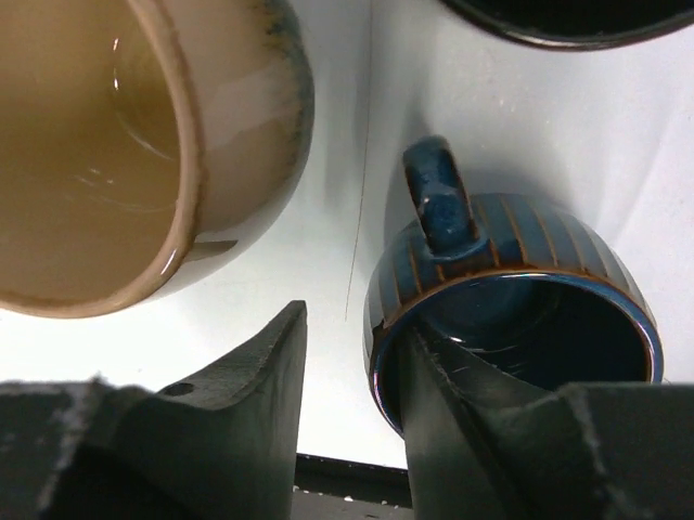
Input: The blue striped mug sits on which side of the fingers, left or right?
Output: right
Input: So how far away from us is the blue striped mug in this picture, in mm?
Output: 102
